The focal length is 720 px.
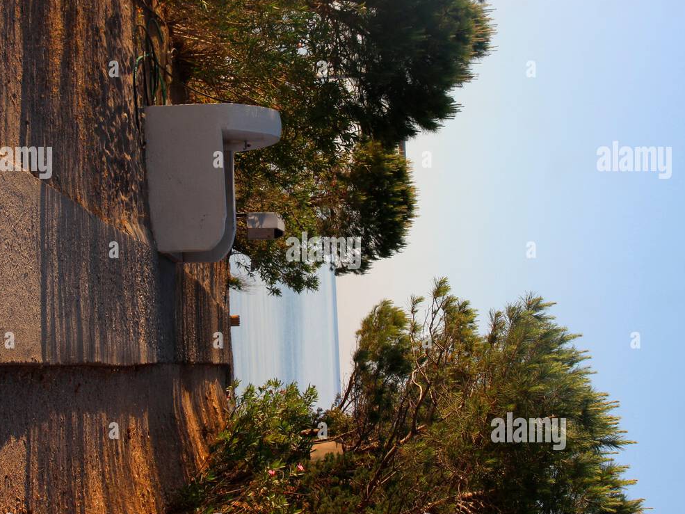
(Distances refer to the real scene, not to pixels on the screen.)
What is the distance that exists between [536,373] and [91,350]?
3131mm

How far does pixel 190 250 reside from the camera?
587 centimetres

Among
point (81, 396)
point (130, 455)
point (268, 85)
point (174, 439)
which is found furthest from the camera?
point (268, 85)

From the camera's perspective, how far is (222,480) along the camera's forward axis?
633 cm

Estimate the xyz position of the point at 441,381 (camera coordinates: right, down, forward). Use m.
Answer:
(0.90, 1.13, 6.53)

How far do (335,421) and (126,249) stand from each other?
4.32 meters

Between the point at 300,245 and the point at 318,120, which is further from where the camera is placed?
the point at 300,245

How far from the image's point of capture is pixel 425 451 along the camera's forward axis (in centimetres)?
580

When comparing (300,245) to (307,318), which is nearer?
(300,245)

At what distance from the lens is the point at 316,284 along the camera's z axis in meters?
11.4

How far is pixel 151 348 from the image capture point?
5507mm

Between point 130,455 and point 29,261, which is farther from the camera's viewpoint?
point 130,455

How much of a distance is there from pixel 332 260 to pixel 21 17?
7.54 m

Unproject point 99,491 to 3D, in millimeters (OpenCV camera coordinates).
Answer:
(-1431, 1381, 4166)

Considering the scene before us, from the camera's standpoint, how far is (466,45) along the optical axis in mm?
8122

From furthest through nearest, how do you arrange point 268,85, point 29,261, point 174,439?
point 268,85 > point 174,439 > point 29,261

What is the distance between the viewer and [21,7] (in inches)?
142

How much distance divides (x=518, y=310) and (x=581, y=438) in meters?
1.39

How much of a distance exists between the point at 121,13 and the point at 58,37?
1462 mm

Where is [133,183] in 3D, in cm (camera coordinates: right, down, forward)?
(-158, -55, 543)

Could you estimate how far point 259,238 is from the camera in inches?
313

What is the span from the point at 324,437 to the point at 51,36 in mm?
5657

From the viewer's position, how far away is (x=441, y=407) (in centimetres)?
608
